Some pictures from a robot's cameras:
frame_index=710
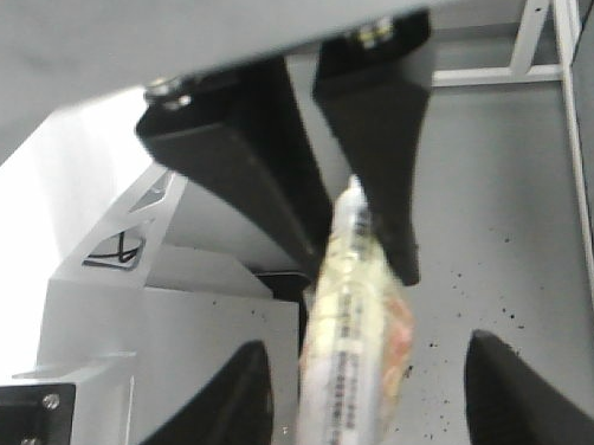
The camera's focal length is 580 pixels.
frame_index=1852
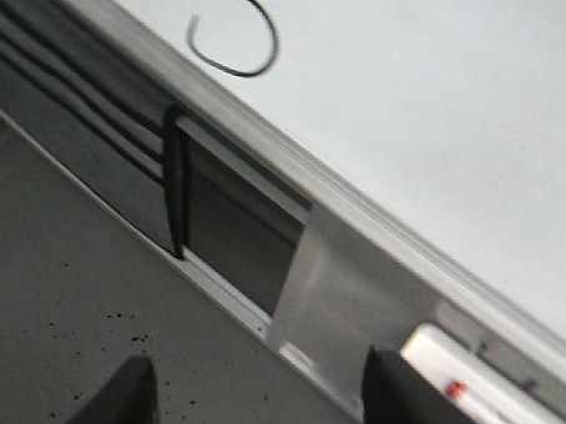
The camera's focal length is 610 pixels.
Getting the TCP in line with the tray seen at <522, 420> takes 178 mm to the right and 198 mm down.
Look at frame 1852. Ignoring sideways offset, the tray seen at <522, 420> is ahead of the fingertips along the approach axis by 244 mm.
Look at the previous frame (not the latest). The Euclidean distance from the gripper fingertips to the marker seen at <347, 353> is 15 mm.
